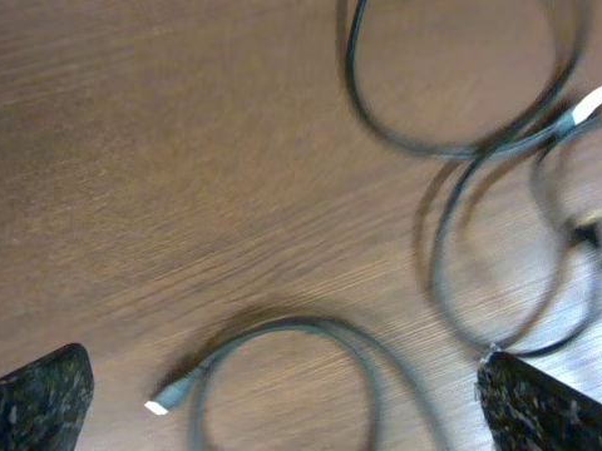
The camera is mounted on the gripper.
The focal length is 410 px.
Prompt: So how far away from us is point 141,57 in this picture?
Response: 27.9 cm.

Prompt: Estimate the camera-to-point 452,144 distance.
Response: 29.5 cm.

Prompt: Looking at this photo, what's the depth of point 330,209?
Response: 28.5 cm.

